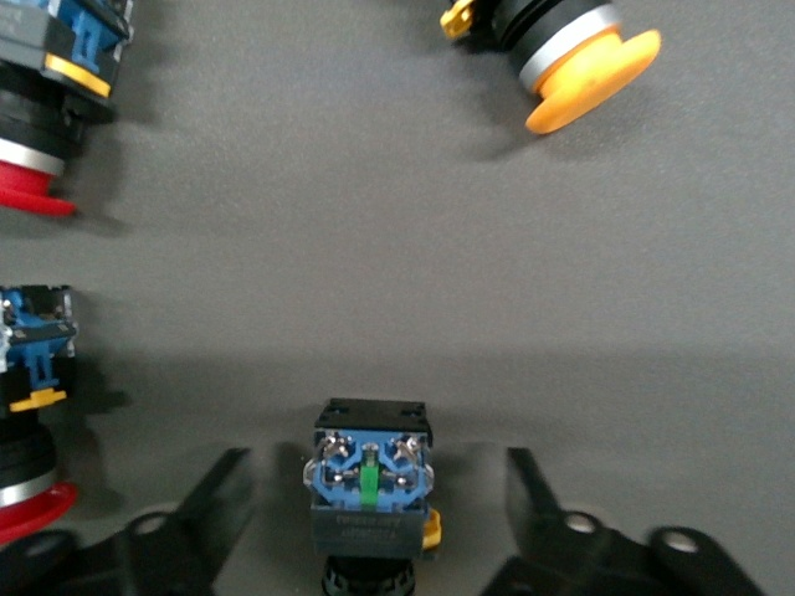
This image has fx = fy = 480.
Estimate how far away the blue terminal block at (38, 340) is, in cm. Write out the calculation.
True size ~ 3.8 cm
Edges: (38, 286), (38, 407)
Size in pixels = 407 - 286 = 121 px
Depth = focal length * true size / size in pixels = 480 * 3.8 / 121 = 15.1 cm
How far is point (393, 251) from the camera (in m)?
0.157
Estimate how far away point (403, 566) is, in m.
0.149
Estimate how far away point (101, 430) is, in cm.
16.5
